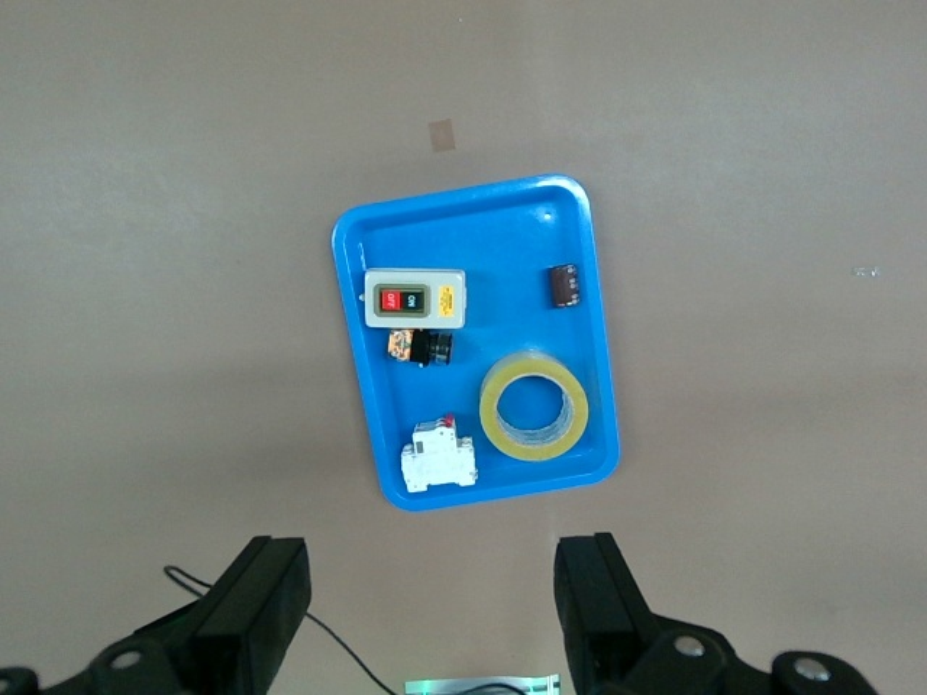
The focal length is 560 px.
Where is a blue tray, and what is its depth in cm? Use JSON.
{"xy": [478, 203], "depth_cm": 57.8}
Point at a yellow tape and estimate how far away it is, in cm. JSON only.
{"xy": [536, 410], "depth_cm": 63.4}
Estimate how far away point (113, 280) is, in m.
0.606
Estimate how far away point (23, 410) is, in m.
0.634
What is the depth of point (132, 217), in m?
0.594
